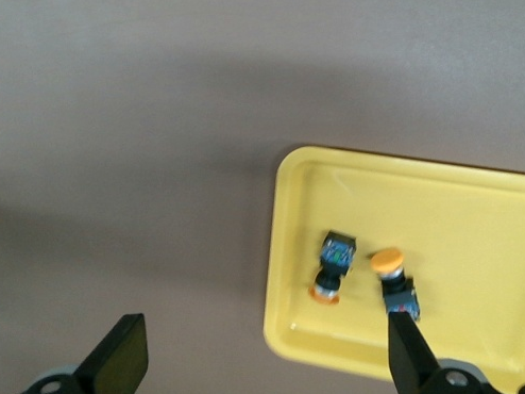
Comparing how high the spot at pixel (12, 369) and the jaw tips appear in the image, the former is lower.
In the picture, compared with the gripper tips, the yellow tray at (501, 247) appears higher.
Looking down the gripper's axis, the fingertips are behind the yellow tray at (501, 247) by 28cm.
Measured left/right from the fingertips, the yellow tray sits 24cm right.
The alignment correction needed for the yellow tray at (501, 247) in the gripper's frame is 24cm right and 6cm down.
